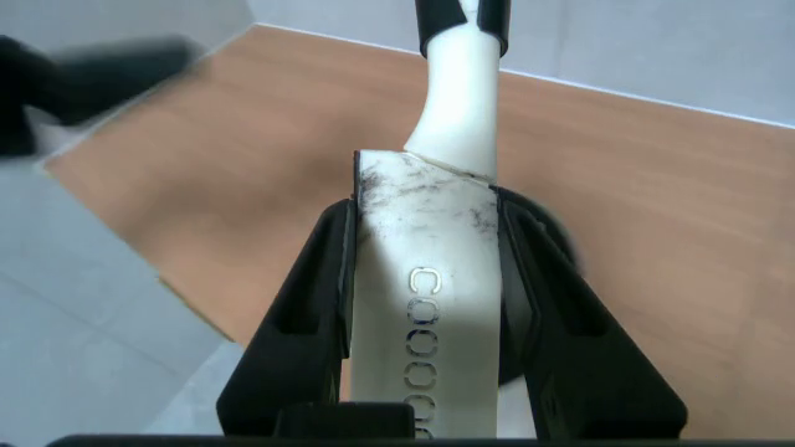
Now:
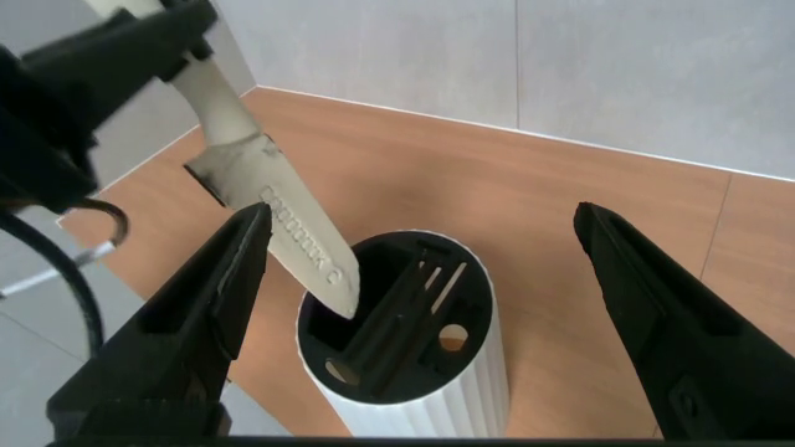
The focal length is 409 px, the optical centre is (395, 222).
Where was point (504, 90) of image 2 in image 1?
[544, 31]
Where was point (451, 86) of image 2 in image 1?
hidden
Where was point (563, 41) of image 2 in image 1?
out of view
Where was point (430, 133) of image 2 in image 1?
hidden
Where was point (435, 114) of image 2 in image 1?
hidden
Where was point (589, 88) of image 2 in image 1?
[645, 30]
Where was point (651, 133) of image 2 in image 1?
[710, 84]
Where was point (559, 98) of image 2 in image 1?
[607, 42]
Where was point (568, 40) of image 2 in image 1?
out of view
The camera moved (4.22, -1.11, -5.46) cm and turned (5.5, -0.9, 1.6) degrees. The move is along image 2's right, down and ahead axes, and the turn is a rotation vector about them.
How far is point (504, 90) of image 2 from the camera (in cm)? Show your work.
Match in image 1: (544, 31)
Lens distortion: small
With the camera's turn undone = (544, 31) rotated by (-5.5, 0.9, -1.6) degrees = (541, 72)
Shift in x = 541 - 504 = 37 px
Pixels from centre = 541 - 395 = 146 px
Depth = (focal length · move right - pixels from centre · move ahead) / shift = (409 · 4.22 - 146 · (-5.46)) / 37 = (1725.98 - (-797.16)) / 37 = 2523.14 / 37 = 68.2 cm
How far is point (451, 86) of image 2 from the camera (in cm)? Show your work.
Match in image 1: hidden, so can't triangulate
Estimated depth ≈ 74.8 cm
